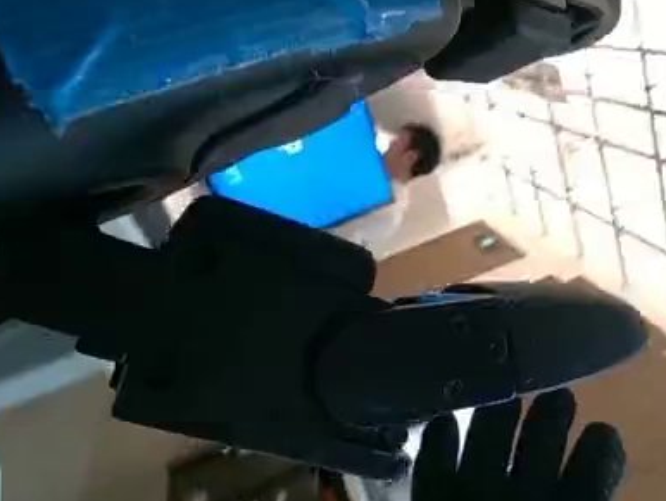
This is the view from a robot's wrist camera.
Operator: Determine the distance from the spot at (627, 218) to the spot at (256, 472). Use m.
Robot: Roughly 2.445 metres in a straight line.
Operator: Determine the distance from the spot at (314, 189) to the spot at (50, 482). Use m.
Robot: Roughly 1.402 metres in a straight line.
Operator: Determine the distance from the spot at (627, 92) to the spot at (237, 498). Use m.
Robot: Roughly 2.761 metres in a straight line.
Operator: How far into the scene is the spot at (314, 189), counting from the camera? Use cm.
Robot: 130.9 centimetres from the camera.
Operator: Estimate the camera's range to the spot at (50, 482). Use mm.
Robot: Its depth is about 2120 millimetres.
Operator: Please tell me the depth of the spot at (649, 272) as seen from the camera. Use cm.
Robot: Maybe 361.1 centimetres.
